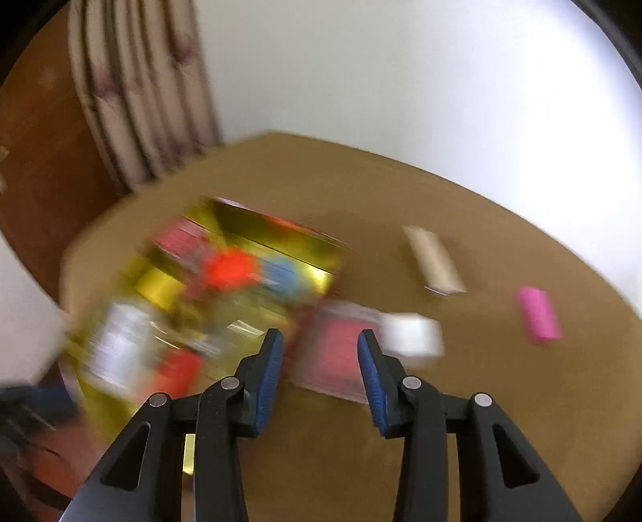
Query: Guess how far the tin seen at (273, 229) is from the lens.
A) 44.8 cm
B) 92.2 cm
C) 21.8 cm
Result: C
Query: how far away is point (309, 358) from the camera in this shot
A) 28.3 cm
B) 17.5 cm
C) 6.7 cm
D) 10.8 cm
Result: B
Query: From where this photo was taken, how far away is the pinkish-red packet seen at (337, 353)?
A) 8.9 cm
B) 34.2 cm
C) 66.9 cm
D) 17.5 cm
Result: D
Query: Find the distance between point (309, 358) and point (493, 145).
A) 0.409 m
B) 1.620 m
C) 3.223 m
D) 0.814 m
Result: A
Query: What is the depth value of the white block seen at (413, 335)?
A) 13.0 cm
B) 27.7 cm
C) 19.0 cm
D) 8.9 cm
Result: C
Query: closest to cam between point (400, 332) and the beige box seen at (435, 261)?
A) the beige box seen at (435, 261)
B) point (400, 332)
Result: B
